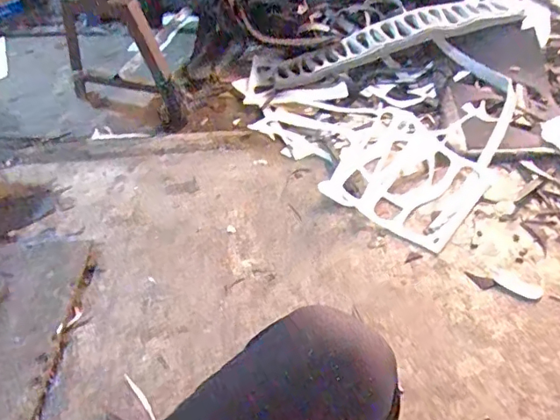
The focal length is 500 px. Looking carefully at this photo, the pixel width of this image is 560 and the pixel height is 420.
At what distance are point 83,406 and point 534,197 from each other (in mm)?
864

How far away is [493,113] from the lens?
1.16 metres

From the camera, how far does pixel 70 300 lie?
842mm

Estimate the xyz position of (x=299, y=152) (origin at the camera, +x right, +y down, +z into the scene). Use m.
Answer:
(0.044, -0.128, 1.118)

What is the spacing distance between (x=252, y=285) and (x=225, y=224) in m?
0.17

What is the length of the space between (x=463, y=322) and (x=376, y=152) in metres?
0.41

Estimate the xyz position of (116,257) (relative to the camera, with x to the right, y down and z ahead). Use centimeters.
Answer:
(-30.3, 8.8, 92.6)

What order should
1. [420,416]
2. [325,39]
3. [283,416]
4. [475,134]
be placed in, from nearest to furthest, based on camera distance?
1. [283,416]
2. [420,416]
3. [475,134]
4. [325,39]

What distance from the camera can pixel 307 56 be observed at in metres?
1.36

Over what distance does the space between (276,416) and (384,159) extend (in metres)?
0.75

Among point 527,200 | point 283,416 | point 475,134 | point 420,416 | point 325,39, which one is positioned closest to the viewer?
point 283,416

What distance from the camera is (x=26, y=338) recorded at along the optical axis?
0.81 m

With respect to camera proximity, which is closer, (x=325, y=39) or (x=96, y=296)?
(x=96, y=296)

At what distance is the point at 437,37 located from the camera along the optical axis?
1284mm

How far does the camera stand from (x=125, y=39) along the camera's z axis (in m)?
1.56

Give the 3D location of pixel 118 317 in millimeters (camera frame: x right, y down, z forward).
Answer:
(-270, 181, 841)

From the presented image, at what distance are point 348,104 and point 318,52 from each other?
214 millimetres

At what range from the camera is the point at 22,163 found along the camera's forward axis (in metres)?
1.10

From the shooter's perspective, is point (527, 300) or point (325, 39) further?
point (325, 39)

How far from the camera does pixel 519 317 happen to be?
803 millimetres

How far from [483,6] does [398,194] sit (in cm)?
68.9

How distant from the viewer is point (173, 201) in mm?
1046

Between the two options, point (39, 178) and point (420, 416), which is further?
point (39, 178)
